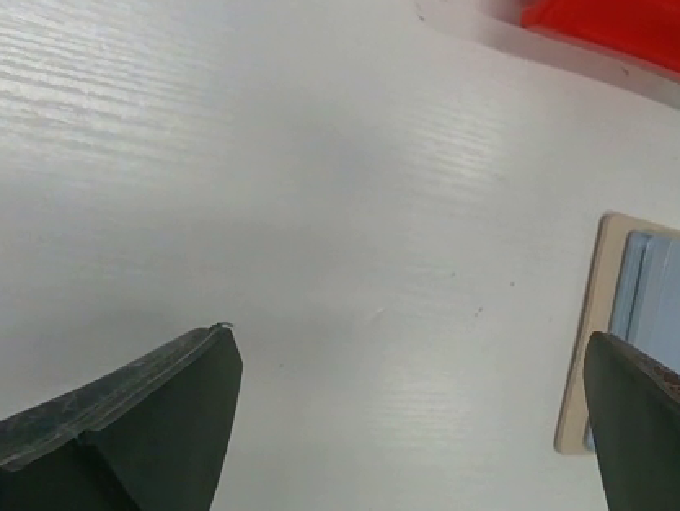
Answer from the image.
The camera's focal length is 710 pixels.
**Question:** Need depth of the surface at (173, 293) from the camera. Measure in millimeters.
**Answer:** 219 millimeters

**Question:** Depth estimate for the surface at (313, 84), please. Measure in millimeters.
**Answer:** 229 millimeters

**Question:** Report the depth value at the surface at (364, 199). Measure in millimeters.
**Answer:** 241 millimeters

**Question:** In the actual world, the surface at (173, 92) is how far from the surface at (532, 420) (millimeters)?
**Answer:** 187 millimeters

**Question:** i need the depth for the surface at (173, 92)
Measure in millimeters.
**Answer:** 212 millimeters

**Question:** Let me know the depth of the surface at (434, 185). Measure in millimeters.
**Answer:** 252 millimeters

